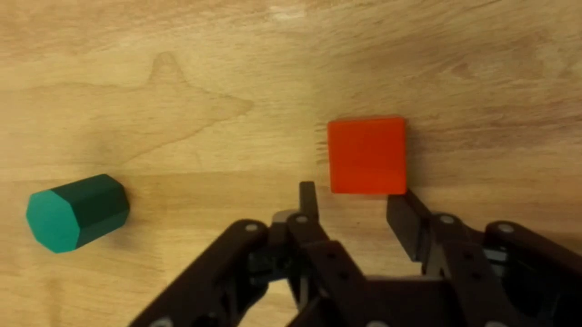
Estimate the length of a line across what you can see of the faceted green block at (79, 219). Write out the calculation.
True span ≈ 3.6 cm
Endpoints: (69, 183), (87, 243)
Apparent span = √((87 − 69)² + (243 − 183)²) = 63 px
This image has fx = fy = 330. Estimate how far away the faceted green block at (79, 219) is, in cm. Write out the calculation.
Distance from the camera = focal length × true span / apparent span = 330 × 3.6 / 63 = 18.9 cm
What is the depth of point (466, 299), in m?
0.077
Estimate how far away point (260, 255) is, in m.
0.113
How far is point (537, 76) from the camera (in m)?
0.145
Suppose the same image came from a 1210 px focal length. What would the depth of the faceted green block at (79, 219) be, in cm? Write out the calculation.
Distance from the camera = focal length × true span / apparent span = 1210 × 3.6 / 63 = 69.1 cm
